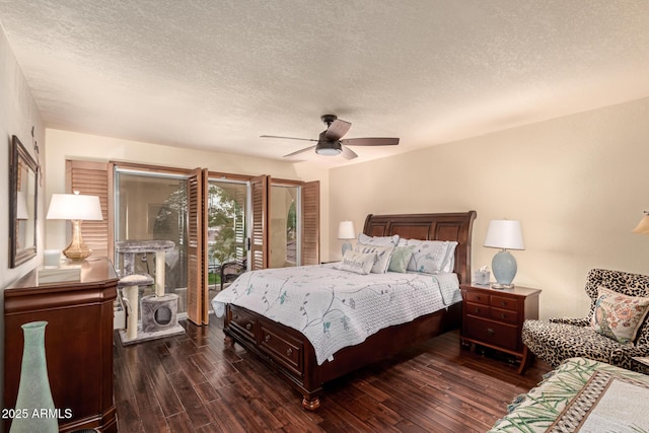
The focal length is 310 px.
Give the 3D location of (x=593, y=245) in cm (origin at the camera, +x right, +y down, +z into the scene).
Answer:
(270, 30, 316)

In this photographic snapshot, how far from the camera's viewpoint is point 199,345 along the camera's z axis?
12.2 ft

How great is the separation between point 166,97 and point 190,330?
299 centimetres

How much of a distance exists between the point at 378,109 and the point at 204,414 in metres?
3.04

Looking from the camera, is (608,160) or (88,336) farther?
(608,160)

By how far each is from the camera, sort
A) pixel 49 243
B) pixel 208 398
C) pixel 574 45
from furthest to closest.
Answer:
pixel 49 243, pixel 208 398, pixel 574 45

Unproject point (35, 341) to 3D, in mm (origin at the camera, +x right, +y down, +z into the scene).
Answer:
(-1411, 610, 1540)

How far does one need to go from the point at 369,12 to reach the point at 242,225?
4.35 metres

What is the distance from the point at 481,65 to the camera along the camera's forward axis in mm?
2281

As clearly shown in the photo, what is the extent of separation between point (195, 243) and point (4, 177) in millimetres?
2667

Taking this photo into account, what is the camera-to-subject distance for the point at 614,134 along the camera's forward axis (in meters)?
3.05

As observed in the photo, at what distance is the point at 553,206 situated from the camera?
11.3 feet

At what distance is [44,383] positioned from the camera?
5.08 feet

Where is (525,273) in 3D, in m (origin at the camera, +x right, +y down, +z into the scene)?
(2.35, 0.66, 3.68)

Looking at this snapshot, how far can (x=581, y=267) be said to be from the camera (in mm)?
3252

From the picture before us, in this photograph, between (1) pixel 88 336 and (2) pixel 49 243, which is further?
(2) pixel 49 243

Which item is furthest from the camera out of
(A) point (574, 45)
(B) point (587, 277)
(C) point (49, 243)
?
(C) point (49, 243)

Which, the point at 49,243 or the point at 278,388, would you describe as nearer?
the point at 278,388

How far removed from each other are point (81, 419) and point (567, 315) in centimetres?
434

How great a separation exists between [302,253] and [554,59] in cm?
479

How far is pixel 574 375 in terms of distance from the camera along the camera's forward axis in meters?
1.56

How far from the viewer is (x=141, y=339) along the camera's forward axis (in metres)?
3.82

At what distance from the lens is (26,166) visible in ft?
8.09
